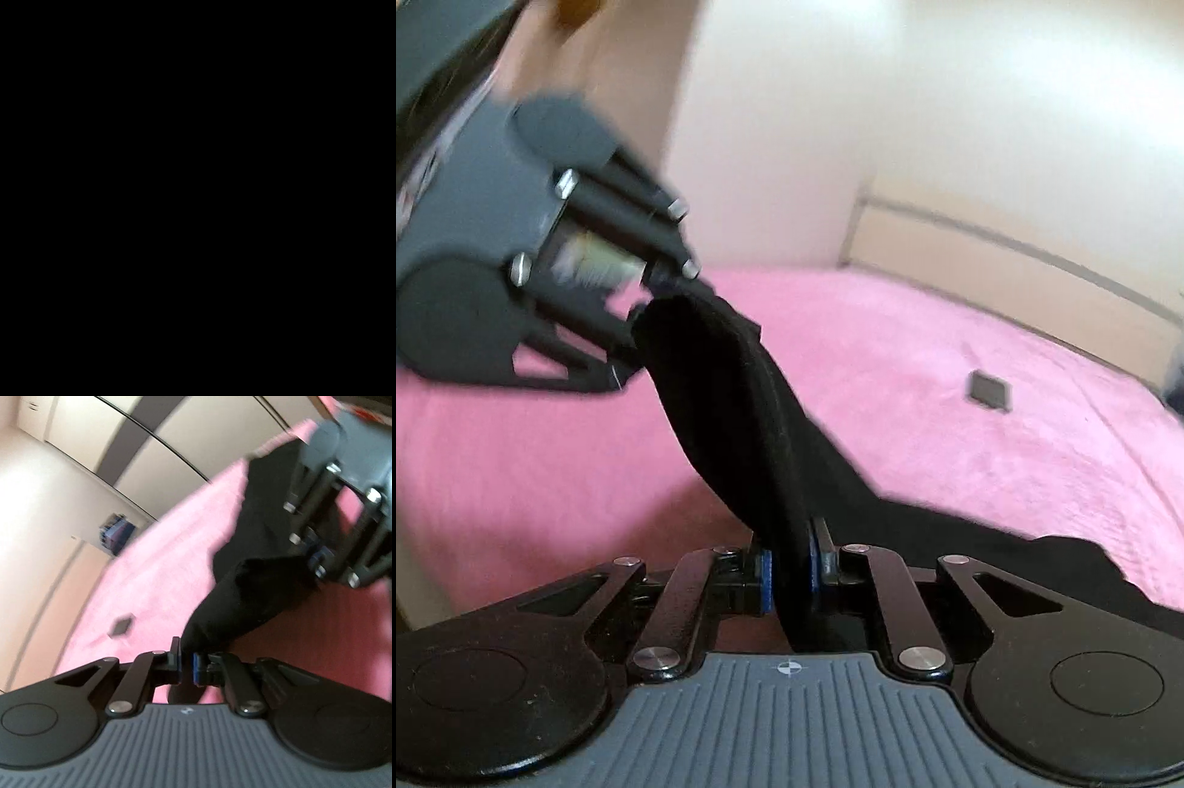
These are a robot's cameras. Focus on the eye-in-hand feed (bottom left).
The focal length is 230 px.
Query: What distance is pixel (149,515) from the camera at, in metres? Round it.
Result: Roughly 2.35 metres.
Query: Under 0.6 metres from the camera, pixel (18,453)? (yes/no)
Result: No
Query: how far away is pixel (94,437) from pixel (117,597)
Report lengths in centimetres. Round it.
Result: Roughly 170 centimetres.
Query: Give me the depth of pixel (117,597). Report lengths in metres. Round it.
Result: Roughly 1.08 metres from the viewpoint.
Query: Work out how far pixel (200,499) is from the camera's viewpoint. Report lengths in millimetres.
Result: That's 936 millimetres.
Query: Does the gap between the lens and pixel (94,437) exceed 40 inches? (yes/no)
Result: Yes
